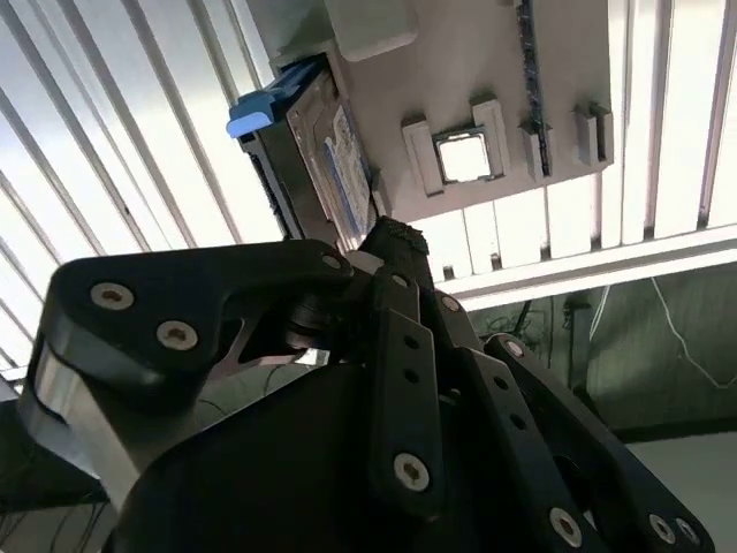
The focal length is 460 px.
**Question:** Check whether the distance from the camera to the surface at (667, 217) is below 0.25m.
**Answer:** nope

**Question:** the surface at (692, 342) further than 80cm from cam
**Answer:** yep

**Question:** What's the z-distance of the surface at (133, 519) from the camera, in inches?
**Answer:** 2.0in

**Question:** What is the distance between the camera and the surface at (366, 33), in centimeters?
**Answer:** 16.1cm

